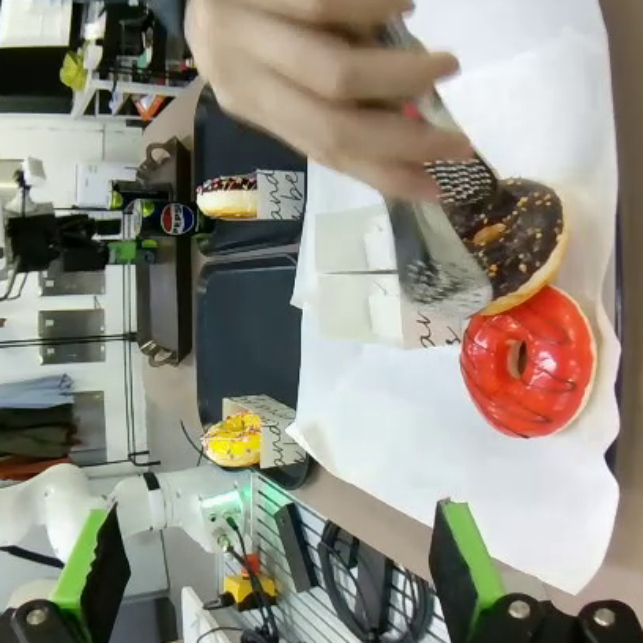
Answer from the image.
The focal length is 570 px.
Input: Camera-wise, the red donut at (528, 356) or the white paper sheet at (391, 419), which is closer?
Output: Pretty sure it's the red donut.
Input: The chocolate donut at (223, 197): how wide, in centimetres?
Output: Approximately 4.5 centimetres.
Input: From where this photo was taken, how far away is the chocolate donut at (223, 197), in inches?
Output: It's roughly 23.2 inches from the lens.
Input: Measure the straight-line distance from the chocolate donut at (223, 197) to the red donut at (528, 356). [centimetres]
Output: They're about 38.4 centimetres apart.
